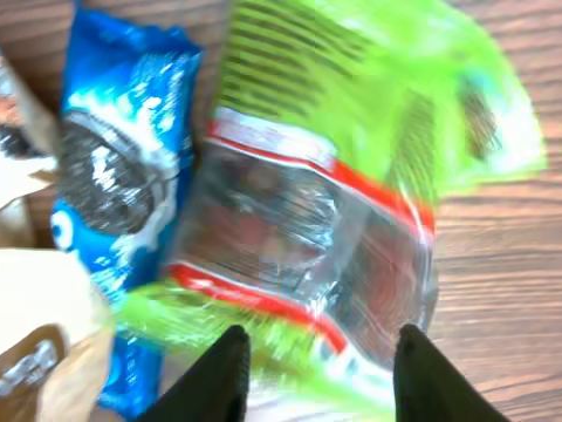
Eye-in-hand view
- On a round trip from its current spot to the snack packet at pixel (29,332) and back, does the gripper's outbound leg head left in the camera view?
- yes
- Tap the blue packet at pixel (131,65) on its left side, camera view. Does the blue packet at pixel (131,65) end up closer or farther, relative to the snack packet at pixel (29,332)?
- farther
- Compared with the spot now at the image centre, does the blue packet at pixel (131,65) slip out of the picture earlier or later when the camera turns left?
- later
